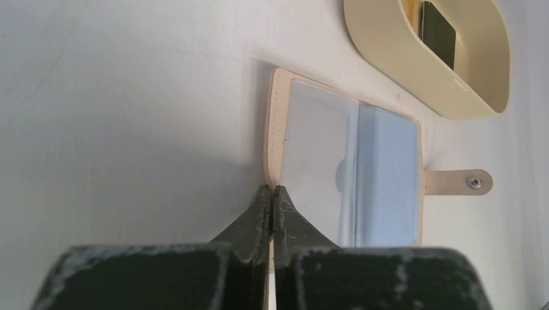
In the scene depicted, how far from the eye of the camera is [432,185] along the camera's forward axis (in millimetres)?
236

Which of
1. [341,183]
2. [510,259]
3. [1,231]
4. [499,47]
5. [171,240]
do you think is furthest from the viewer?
[510,259]

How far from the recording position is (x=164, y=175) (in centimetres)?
12.5

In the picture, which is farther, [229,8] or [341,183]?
[341,183]

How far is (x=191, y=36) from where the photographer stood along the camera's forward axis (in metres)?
0.137

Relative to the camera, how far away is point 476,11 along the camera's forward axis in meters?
0.264

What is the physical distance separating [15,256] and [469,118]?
307 mm

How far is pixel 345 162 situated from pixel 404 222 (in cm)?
7.0

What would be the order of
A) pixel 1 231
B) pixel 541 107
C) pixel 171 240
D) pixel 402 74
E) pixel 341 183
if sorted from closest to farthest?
pixel 1 231 → pixel 171 240 → pixel 341 183 → pixel 402 74 → pixel 541 107

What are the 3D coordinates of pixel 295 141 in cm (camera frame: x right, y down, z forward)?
(1.1, -0.8, 16.2)

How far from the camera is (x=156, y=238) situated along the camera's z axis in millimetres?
122

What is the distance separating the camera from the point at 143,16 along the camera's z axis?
0.409 feet

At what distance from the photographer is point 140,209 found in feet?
0.390

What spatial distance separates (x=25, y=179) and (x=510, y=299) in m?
0.489

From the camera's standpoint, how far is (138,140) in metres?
0.120

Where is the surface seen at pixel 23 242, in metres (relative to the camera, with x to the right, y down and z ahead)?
(-0.084, 0.029, 0.097)

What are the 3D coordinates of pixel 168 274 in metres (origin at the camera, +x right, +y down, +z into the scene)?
(-0.012, 0.013, 0.032)

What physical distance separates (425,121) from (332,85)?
0.388ft

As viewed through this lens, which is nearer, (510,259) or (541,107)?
(510,259)

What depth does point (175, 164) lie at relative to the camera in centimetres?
12.9

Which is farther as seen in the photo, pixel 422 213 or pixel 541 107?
pixel 541 107

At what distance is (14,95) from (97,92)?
0.081 ft

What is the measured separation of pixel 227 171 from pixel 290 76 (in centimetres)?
6.4
